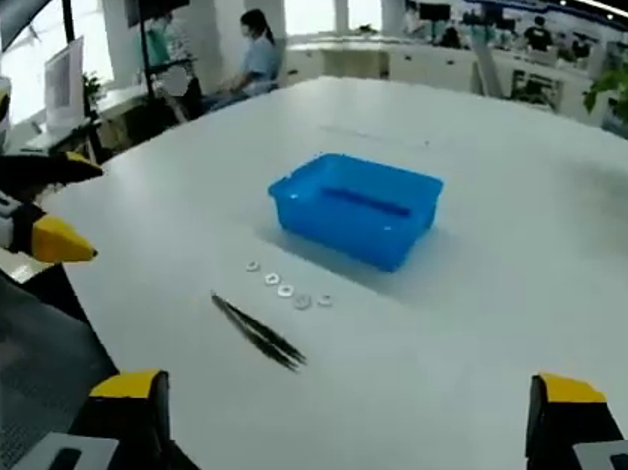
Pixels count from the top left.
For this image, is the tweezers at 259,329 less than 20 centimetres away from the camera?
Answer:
No.
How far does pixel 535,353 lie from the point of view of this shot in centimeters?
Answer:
20.0
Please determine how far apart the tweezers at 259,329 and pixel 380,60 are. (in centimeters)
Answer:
391.8
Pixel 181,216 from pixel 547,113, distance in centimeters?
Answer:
101.5
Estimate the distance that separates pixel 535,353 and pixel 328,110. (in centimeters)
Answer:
70.9
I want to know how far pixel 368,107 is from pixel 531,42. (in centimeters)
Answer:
506.3
